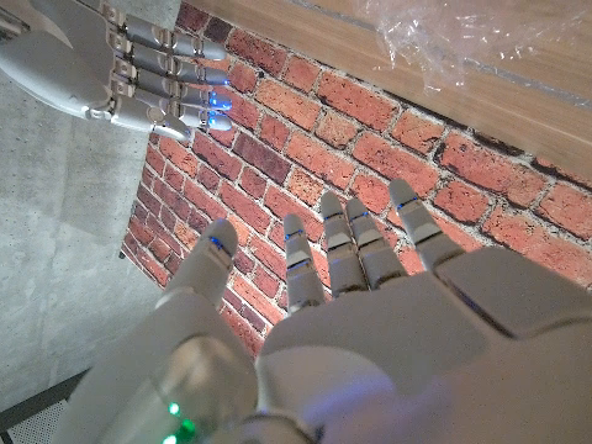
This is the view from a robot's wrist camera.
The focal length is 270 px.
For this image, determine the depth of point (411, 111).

Estimated at 54.2 centimetres.

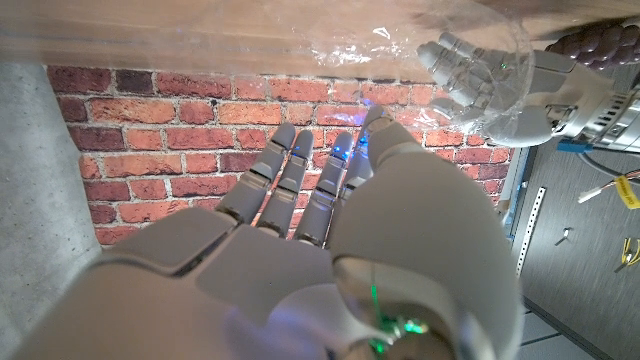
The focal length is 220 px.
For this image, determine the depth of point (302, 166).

Estimated at 14.1 centimetres.

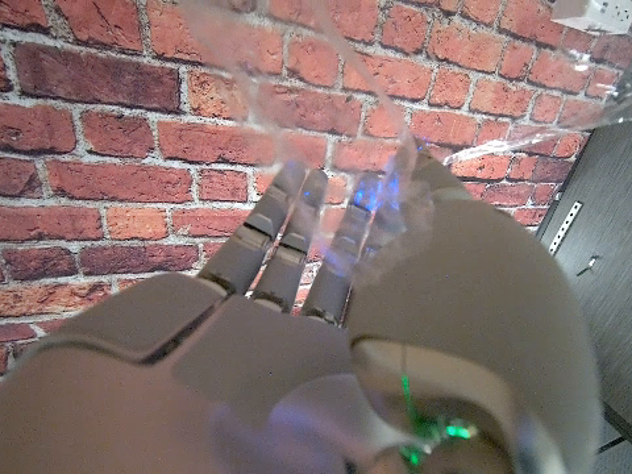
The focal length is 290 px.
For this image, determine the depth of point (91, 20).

Estimated at 40.5 centimetres.

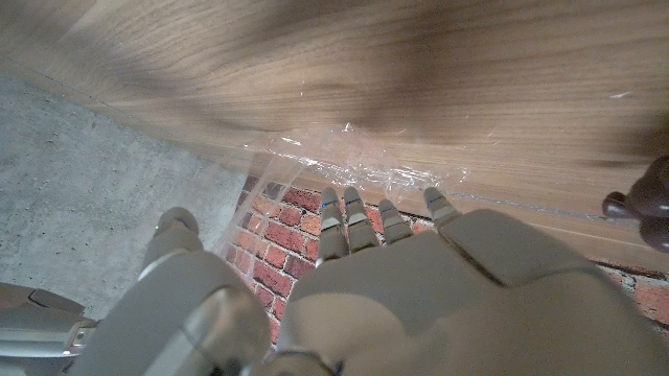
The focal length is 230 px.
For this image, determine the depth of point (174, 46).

Estimated at 19.8 centimetres.

